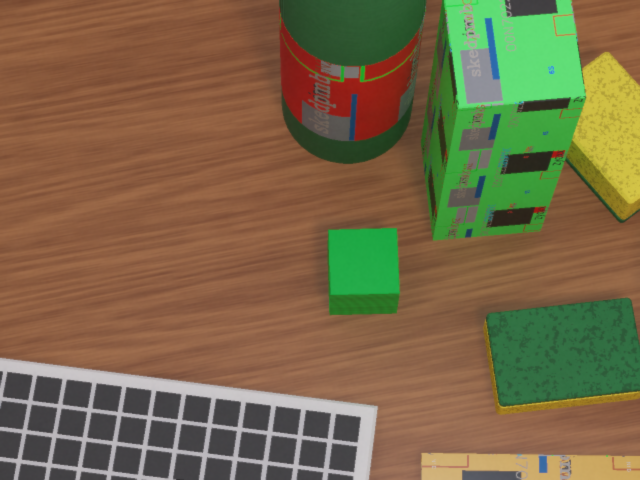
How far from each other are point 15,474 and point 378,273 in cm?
25.8

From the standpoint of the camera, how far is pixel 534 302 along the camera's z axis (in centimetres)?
124.6

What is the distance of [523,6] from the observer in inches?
42.23

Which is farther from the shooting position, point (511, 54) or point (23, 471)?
point (23, 471)

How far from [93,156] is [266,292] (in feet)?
0.492

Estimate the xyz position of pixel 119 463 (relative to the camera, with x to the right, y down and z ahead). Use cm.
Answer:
(-12.5, 13.9, 119.1)

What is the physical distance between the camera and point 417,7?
1.099 meters

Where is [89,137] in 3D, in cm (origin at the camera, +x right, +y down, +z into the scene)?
(-15.4, -6.9, 128.2)

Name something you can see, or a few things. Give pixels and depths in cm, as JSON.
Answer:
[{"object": "sponge", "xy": [563, 355], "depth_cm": 120.6}, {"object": "box", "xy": [499, 114], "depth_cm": 106.6}]

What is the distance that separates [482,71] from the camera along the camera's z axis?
3.475 ft

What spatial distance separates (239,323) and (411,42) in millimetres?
225

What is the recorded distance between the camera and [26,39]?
4.283 ft

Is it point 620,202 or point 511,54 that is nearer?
point 511,54

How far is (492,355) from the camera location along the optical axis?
3.959 feet

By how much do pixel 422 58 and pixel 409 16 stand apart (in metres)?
0.206

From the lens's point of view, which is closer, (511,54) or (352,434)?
(511,54)

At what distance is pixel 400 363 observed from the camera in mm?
1232

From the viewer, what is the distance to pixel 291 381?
1.227 meters
